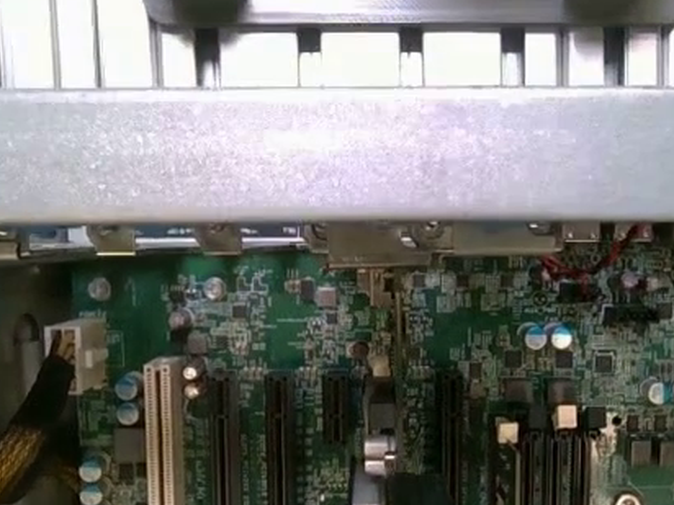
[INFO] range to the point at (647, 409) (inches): 9.0
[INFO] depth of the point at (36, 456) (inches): 6.8
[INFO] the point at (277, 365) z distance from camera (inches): 9.2
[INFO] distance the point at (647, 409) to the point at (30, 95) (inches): 8.8
